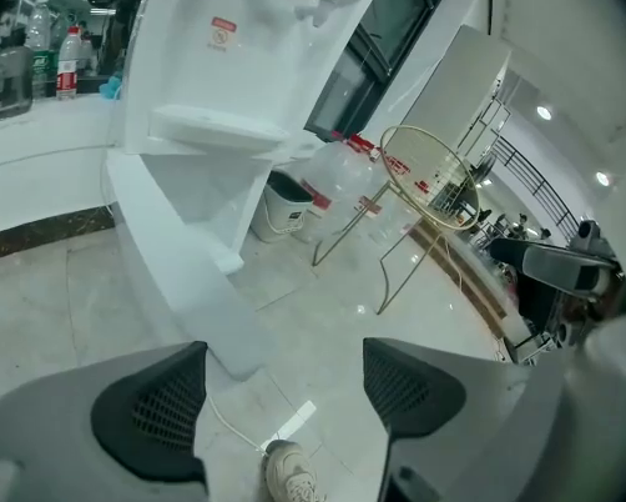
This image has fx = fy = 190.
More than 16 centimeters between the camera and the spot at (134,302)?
Yes
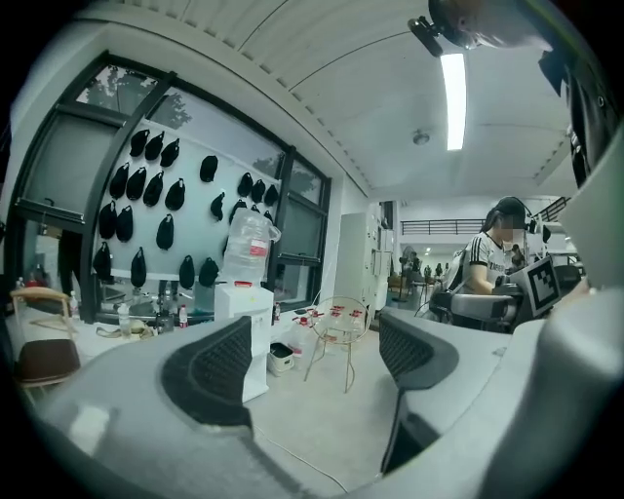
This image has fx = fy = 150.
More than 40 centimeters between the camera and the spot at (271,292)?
Yes
